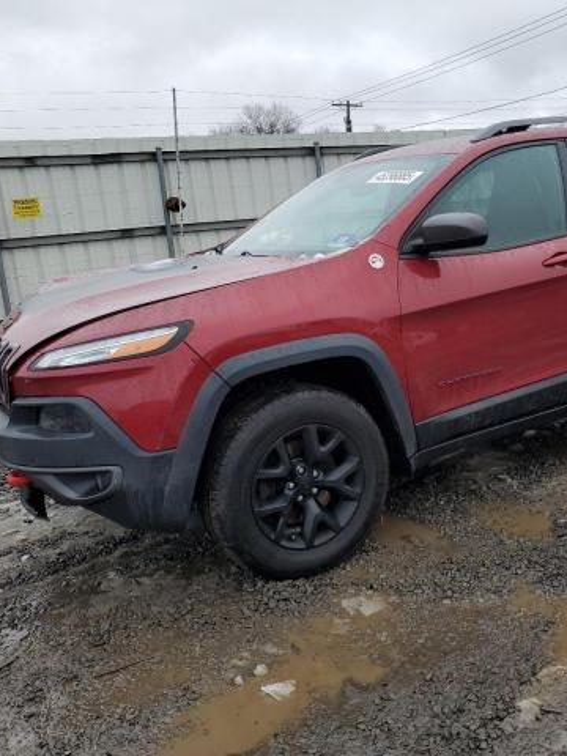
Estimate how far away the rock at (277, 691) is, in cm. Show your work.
Edge pixels: (260, 691), (295, 686)
True size ≈ 11.4 cm
Apparent size = sqrt((295 - 260)^2 + (691 - 686)^2) = 35 px
Focal length ≈ 760 px
Depth = focal length * true size / apparent size = 760 * 11.4 / 35 = 247.5 cm
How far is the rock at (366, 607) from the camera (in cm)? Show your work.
Edge pixels: (341, 605), (386, 605)
True size ≈ 17.5 cm
Apparent size = 386 - 341 = 45 px
Depth = focal length * true size / apparent size = 760 * 17.5 / 45 = 295.6 cm
